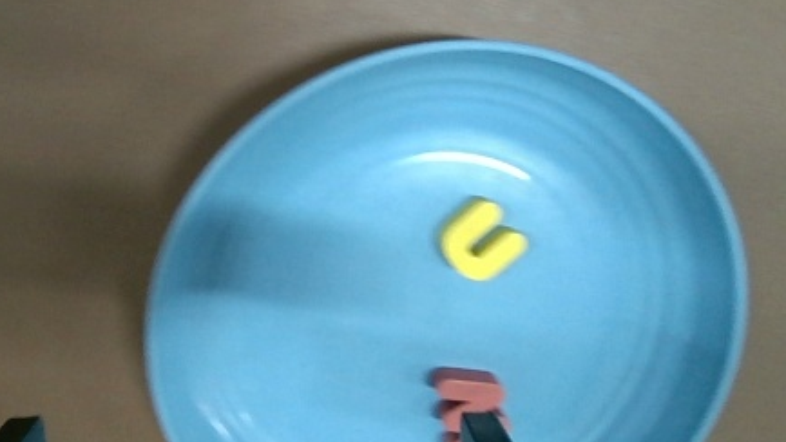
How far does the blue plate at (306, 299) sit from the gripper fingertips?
8.1cm

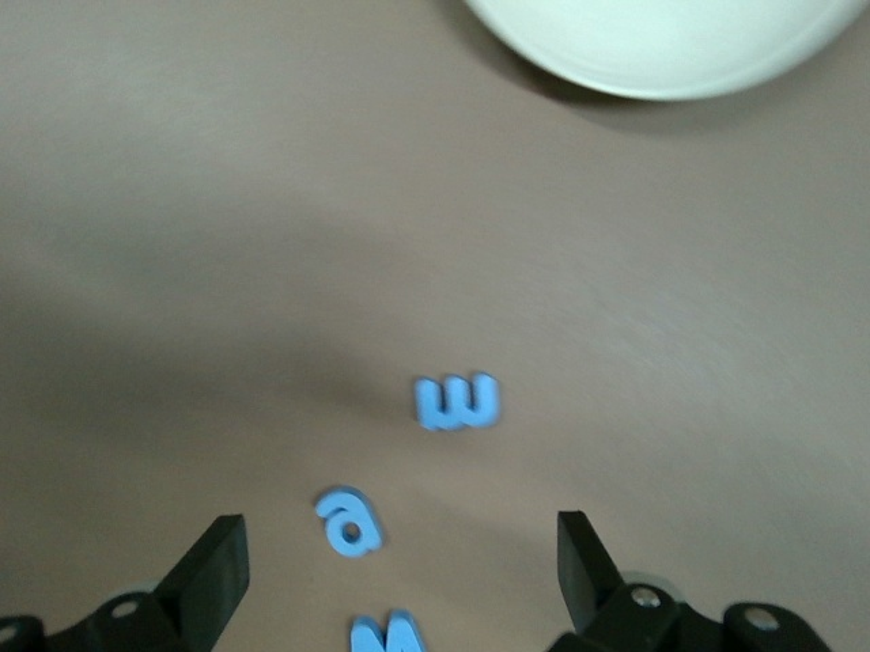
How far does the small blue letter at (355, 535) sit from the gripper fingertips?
11.3cm

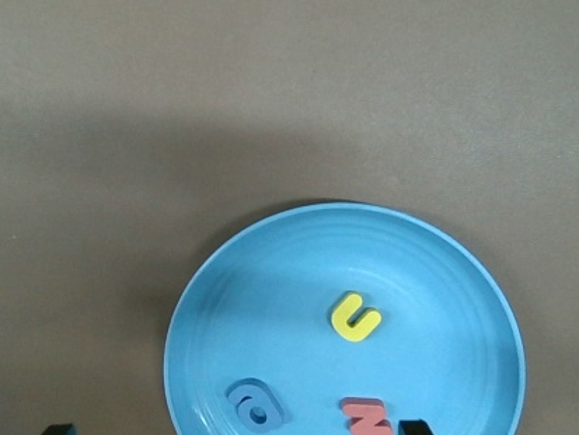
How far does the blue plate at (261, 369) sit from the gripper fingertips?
15.9cm

